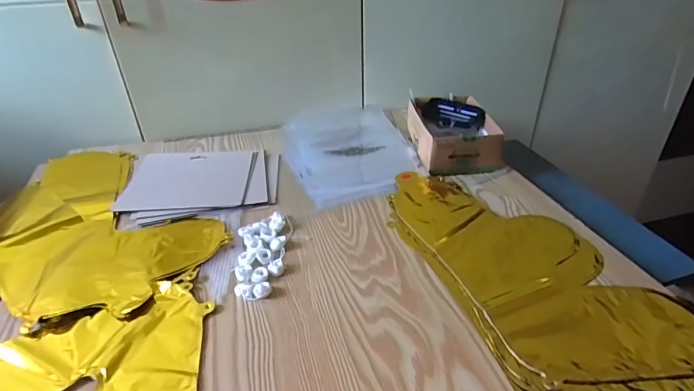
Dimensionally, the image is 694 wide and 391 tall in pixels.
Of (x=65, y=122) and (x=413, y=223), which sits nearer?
(x=413, y=223)

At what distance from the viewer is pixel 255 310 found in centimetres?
49.1

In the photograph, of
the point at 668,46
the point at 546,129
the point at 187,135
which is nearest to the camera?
the point at 187,135

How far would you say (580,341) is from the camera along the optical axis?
0.44m

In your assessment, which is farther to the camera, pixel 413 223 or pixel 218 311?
pixel 413 223

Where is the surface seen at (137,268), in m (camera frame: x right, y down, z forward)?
(-0.268, 0.093, 0.546)

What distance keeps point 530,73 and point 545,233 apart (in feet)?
2.03

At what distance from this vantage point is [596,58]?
52.97 inches

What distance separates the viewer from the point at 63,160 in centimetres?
79.7

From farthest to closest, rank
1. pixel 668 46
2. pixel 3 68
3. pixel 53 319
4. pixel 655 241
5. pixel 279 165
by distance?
pixel 668 46
pixel 3 68
pixel 279 165
pixel 655 241
pixel 53 319

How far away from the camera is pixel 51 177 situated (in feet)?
2.45

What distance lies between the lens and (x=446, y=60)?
42.19 inches

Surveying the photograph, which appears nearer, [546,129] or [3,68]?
[3,68]

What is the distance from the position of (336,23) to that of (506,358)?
70.7cm

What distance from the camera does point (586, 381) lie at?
410 mm

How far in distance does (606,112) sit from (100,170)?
4.705ft

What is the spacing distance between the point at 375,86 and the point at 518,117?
38.2cm

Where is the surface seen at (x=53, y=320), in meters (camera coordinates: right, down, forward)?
(-0.330, 0.140, 0.479)

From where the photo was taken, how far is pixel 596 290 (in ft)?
1.65

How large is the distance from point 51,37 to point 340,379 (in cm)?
107.4

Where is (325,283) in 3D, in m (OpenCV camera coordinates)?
(-0.026, 0.109, 0.524)

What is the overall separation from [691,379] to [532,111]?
0.82 metres

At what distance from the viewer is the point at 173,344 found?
451 mm
